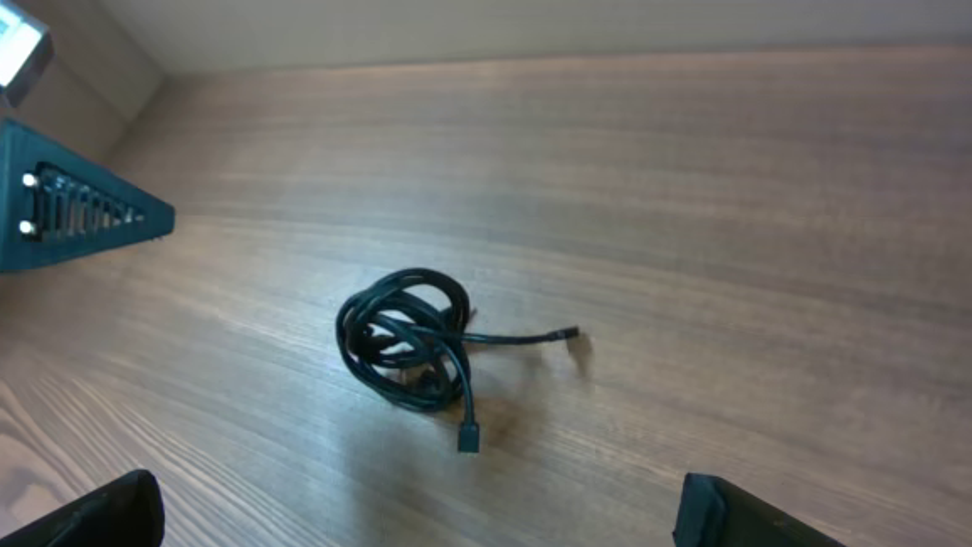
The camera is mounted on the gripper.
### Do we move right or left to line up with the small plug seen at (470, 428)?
Right

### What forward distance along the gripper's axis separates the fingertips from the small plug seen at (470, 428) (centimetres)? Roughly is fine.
24 cm

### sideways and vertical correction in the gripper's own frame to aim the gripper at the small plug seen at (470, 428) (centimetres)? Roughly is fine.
Right by 3 cm, down by 17 cm

